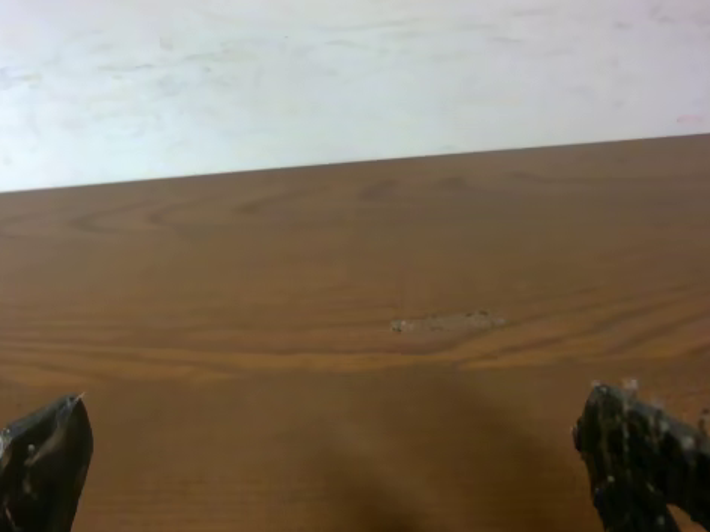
**Question:** If I'm looking through this camera, how far away is the spot at pixel column 163, row 130?
**Answer:** About 56.3 centimeters

**Question:** If I'm looking through this camera, how far away is the spot at pixel column 137, row 457?
**Answer:** About 28.2 centimeters

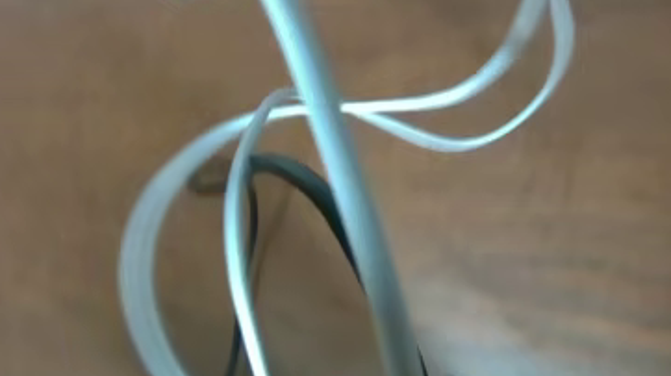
**Question:** If I'm looking through this camera, how far away is the spot at pixel column 210, row 345?
**Answer:** About 41.0 centimeters

**Question:** If I'm looking through this camera, how far away is the spot at pixel column 84, row 345?
**Answer:** About 44.8 centimeters

